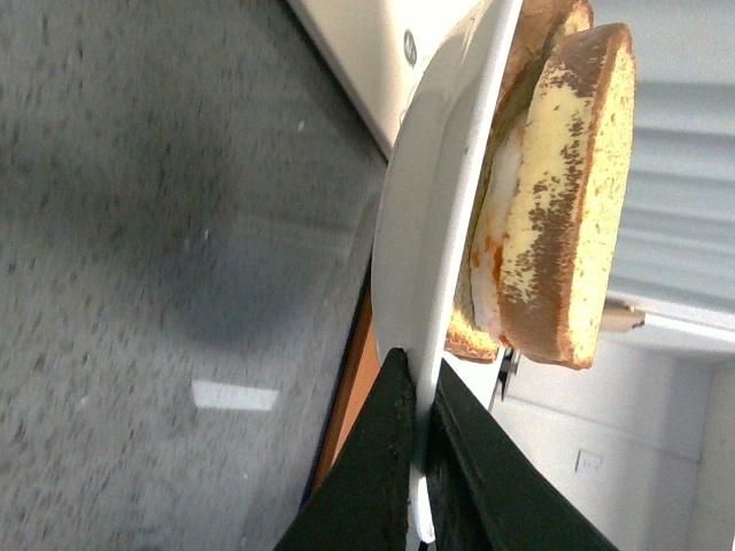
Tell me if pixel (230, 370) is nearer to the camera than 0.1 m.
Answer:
No.
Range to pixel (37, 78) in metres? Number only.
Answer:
0.112
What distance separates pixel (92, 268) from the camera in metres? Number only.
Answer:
0.137
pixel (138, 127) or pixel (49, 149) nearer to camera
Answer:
pixel (49, 149)
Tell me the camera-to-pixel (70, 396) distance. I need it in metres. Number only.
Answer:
0.139
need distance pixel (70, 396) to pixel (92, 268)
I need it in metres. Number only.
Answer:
0.040
